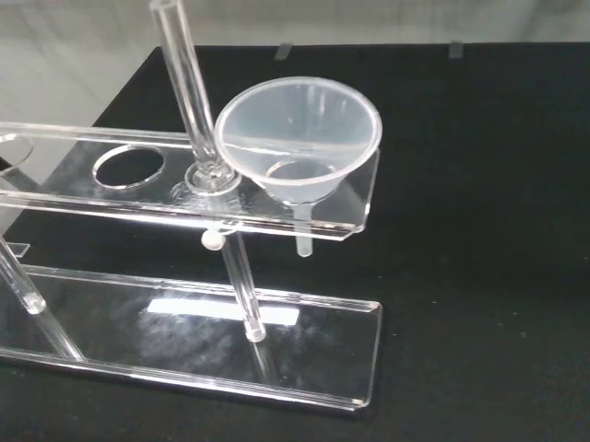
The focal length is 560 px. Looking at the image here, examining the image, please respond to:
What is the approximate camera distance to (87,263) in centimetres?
55.8

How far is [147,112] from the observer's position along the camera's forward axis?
75.4 cm

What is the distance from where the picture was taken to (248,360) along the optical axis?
0.453m

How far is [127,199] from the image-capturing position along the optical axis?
13.09 inches

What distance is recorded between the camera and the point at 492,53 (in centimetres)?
76.9

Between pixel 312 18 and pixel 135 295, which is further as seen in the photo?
pixel 312 18

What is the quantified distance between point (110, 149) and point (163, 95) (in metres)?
0.434

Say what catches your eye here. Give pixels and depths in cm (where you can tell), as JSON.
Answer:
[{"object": "upright clear rod", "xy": [194, 102]}, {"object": "funnel", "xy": [300, 138], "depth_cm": 33.8}]

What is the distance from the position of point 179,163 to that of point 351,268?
219 millimetres

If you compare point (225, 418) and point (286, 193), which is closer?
point (286, 193)

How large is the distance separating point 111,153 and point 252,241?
8.30 inches

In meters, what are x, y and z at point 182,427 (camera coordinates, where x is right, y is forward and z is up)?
(-0.085, 0.420, -0.152)

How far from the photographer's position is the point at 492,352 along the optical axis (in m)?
0.437

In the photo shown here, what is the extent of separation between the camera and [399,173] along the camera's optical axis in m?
0.607

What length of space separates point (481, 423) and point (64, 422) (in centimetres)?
30.9

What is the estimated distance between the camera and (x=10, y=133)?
0.395 metres

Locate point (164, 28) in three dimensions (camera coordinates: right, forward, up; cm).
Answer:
(-6.4, 27.4, 9.4)

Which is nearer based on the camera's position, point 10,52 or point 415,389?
point 415,389
